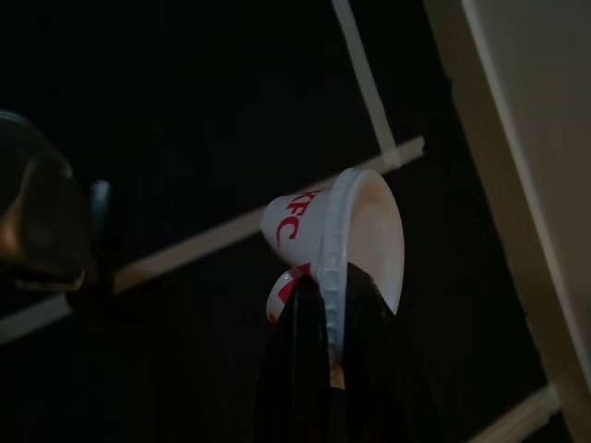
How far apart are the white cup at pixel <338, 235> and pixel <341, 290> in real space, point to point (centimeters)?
Looks like 1.4 cm.

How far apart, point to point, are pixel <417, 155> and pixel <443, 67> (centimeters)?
Somewhere around 16.1 cm.

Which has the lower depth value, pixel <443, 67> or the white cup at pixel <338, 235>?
The white cup at pixel <338, 235> is closest.

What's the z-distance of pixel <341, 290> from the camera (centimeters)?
I'd say 8.6 cm.

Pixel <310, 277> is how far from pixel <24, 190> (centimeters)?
Just about 26.3 cm.

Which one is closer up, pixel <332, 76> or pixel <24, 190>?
Pixel <24, 190> is closest.

